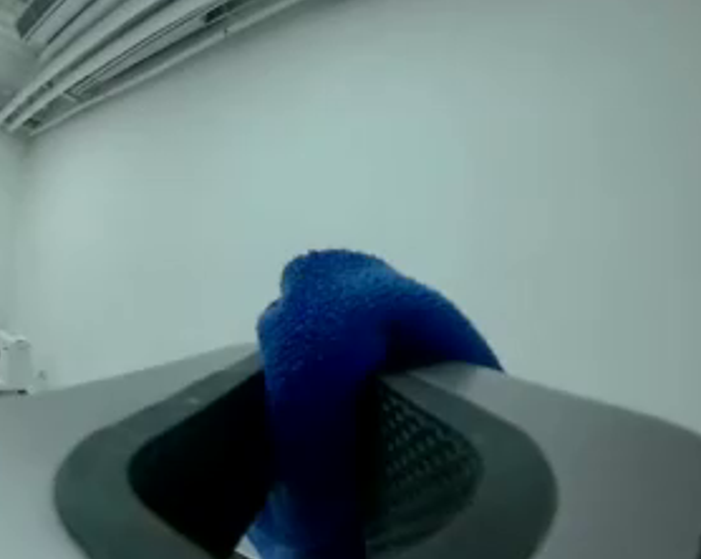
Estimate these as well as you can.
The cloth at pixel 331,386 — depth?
I'd estimate 9 cm.
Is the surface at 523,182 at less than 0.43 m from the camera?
No
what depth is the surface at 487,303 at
About 111 cm from the camera.
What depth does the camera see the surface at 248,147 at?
Approximately 158 cm.
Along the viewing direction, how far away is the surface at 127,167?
Somewhere near 207 cm.
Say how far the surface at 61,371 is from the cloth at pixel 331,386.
Close to 310 cm.
